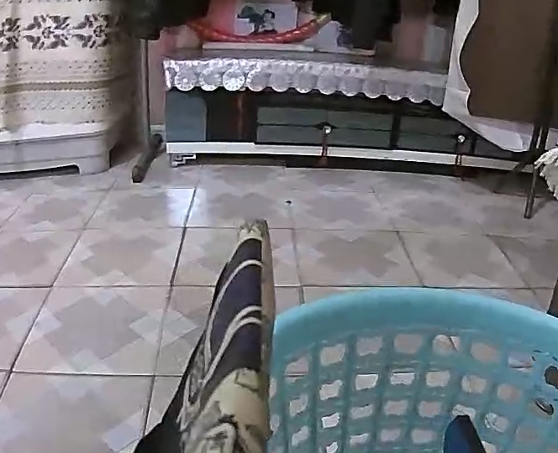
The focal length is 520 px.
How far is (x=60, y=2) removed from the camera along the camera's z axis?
151.9 cm

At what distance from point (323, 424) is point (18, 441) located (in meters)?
0.692

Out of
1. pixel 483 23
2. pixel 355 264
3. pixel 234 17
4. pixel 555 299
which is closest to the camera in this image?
pixel 555 299

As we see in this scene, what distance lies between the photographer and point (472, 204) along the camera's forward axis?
1718mm

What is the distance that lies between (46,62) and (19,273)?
80.1cm

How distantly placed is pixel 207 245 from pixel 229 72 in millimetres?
714

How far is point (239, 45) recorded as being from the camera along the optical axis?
1953 mm

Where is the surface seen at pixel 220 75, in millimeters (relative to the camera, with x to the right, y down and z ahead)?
(-211, -533, 1764)

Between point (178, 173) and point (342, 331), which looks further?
point (178, 173)

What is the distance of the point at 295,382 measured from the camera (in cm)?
25.5

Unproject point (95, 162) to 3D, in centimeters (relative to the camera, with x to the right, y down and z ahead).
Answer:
(-66.4, -24.5, 179.4)

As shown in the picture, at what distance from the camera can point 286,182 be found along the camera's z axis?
1774mm

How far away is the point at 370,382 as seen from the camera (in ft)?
0.927

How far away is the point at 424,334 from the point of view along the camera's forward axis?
27.6 cm

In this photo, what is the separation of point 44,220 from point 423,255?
1108 mm

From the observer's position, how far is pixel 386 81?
178.2 cm

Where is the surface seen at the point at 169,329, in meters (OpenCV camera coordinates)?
(-0.226, 0.203, 1.029)

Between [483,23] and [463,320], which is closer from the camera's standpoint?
[463,320]

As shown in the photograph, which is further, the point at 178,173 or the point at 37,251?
the point at 178,173

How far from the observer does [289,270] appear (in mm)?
1253

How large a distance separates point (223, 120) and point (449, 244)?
0.912 metres

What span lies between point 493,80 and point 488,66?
0.177 feet

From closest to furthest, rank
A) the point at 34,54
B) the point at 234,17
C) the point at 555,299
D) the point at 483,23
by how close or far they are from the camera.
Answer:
the point at 555,299 → the point at 483,23 → the point at 34,54 → the point at 234,17
